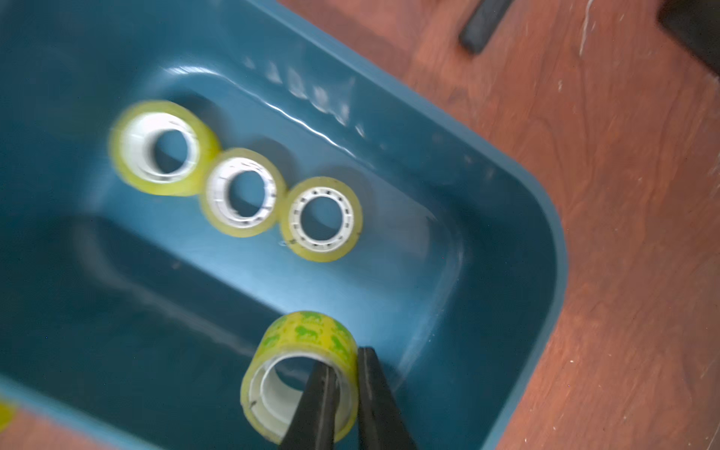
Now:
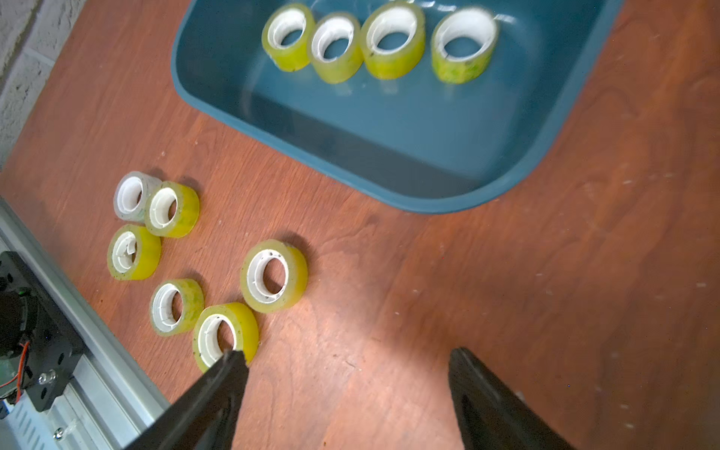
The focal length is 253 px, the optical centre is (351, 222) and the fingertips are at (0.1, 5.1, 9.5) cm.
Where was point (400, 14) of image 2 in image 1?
[336, 202]
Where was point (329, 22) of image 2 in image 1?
[237, 160]
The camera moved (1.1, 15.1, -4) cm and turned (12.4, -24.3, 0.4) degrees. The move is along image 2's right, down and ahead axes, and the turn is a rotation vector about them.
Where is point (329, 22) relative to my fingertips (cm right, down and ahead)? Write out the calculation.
Match in image 1: (237, 160)
Lens distortion: small
With the camera's turn undone = (237, 160) rotated by (-12.4, 24.3, -0.4) degrees = (353, 220)
Parallax in y = 220 - 22 = 198 px
Pixels from centre = 220 - 222 = -2 px
Depth = (focal length * move down - pixels from centre * move ahead) / parallax = (253 * 15.1 - (-2) * (-4)) / 198 = (3820.3 - 8) / 198 = 3812.3 / 198 = 19.3 cm
Right of the camera ≈ -1.7 cm
Down from the camera ≈ -14.3 cm
From the fingertips = (right, down, depth) - fingertips = (-1.7, -14.3, 19.3) - (0.1, 5.1, 9.5) = (-1.8, -19.4, 9.8) cm
Between the fingers? no
